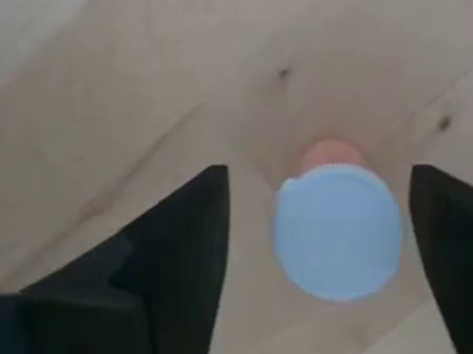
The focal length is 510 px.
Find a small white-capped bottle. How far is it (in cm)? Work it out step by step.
Location: (337, 226)
Edge pixels: (274, 220), (399, 220)
Apparent size = 399 - 274 = 125 px
Physical size ~ 2.4 cm
Depth = focal length * physical size / apparent size = 510 * 2.4 / 125 = 9.8 cm
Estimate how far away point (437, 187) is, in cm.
9.3
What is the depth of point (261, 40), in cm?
15.9
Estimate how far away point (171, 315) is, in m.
0.068
